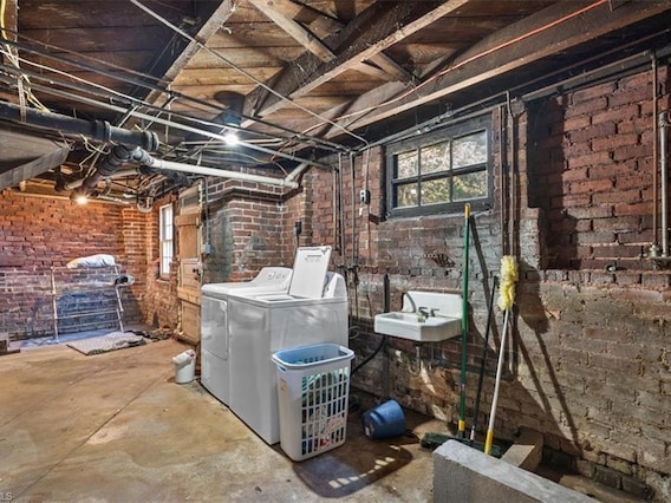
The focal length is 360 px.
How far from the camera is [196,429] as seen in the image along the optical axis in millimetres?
2701

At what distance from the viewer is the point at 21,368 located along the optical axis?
4148mm

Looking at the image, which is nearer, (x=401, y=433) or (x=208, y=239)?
(x=401, y=433)

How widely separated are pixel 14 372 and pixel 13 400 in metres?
1.06

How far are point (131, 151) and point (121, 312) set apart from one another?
4.56 metres

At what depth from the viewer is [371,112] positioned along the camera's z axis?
2772 mm

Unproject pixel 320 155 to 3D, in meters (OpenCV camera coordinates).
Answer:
(-0.15, -1.02, 3.79)

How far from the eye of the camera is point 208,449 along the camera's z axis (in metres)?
2.42

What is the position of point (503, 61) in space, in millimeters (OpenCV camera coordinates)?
(948, -1066, 1995)

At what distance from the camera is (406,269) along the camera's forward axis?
118 inches

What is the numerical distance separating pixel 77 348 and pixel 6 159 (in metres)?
3.29

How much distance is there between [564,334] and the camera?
7.12ft

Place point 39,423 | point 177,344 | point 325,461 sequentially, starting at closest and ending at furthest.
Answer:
point 325,461 < point 39,423 < point 177,344

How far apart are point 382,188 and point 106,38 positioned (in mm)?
2179

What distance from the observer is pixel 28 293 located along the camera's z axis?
5.77m

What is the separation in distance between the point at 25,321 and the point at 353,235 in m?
5.71

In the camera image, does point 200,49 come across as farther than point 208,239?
No

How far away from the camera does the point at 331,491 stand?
197cm

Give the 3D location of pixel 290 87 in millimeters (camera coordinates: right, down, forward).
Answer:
(-297, -1074, 2348)

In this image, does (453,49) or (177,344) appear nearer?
(453,49)

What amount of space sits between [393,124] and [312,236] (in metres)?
1.47

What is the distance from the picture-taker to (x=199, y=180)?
472cm

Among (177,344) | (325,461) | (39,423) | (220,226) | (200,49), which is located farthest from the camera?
(177,344)
